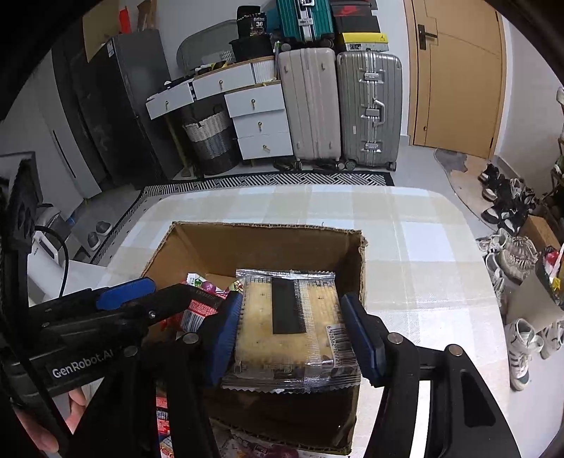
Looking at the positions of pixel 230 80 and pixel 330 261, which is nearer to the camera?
pixel 330 261

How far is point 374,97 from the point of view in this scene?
3.388 ft

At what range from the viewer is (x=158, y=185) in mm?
1631

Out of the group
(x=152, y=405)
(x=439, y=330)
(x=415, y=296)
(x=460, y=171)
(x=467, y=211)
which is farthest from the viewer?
(x=460, y=171)

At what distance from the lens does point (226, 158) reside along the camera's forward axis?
155.4 centimetres

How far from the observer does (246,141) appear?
141.7 cm

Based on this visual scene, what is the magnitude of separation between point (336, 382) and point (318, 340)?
2.5 centimetres

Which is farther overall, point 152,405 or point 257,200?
point 257,200

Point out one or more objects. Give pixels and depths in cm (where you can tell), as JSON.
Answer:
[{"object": "red packet", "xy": [197, 308]}, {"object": "cracker pack", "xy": [293, 324], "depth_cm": 9.7}, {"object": "box", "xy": [254, 247], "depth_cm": 20.6}]

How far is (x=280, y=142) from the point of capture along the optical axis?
1397mm

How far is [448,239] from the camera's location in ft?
0.87

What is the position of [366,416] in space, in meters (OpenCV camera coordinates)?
(0.068, 0.158, 0.144)

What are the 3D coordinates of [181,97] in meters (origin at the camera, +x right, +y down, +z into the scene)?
(-0.756, -0.997, 1.071)

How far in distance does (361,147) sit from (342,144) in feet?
0.47

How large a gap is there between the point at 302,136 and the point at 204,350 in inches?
59.52

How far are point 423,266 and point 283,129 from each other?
1362mm

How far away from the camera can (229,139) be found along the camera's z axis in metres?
1.48

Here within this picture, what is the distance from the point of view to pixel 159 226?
1.209 feet
